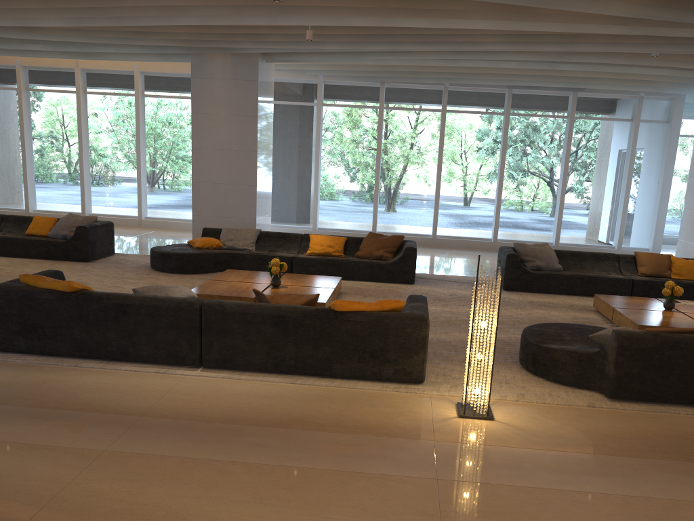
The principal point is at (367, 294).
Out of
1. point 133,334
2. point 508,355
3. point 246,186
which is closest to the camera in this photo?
point 133,334

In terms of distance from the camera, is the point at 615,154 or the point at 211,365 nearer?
the point at 211,365

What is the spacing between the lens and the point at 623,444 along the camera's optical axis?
13.4 ft

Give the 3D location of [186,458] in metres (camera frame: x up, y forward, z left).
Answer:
(-0.97, 3.57, 1.08)

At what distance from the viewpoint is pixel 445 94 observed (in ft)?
42.8

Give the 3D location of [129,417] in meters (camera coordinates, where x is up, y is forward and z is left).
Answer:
(-0.83, 4.09, 1.62)

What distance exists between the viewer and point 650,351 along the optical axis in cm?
470

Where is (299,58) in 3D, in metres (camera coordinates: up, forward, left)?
(4.19, 10.66, 1.22)

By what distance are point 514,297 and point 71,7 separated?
298 inches

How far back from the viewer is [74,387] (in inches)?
179

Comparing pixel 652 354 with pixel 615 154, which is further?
pixel 615 154

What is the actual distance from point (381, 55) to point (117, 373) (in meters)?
7.35

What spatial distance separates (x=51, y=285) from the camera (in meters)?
5.03

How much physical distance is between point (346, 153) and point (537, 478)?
1107 cm

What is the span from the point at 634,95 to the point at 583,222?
2.86 meters

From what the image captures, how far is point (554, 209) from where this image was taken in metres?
13.6

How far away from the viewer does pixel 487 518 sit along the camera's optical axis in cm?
314

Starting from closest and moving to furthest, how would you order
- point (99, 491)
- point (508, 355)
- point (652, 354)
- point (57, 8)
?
1. point (99, 491)
2. point (652, 354)
3. point (508, 355)
4. point (57, 8)

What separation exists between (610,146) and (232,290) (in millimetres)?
9802

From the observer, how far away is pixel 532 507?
3263mm

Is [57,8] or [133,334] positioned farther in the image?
[57,8]

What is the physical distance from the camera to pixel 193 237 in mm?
11595

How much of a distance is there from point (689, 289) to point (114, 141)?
12.3 m
